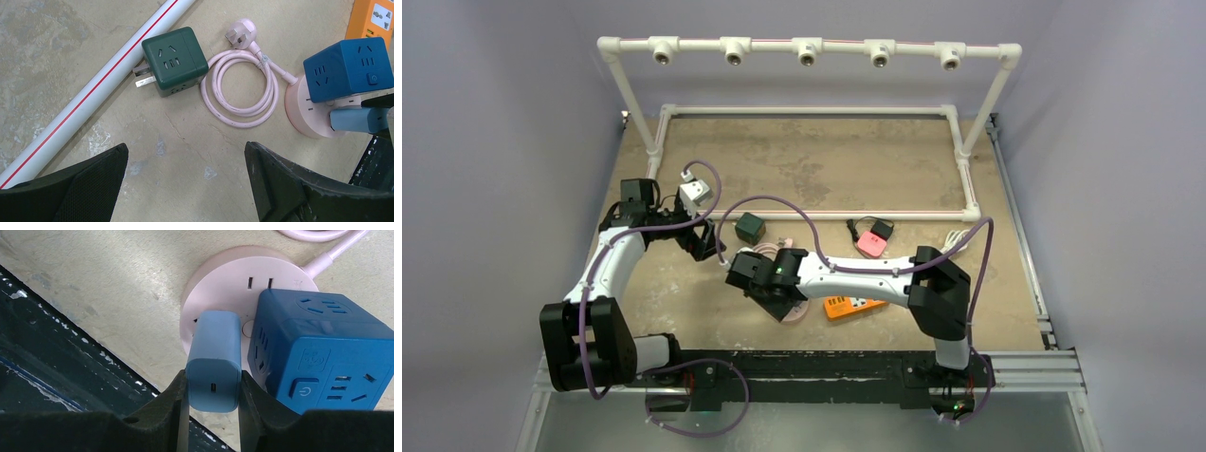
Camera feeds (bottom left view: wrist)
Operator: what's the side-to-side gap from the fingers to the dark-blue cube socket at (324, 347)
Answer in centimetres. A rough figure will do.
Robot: 5 cm to the right
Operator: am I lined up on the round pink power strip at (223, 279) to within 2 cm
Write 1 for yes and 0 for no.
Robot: 0
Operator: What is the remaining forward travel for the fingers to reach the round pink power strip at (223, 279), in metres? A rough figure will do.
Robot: ~0.04 m
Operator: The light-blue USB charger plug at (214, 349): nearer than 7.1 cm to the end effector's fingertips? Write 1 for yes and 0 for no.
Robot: 1
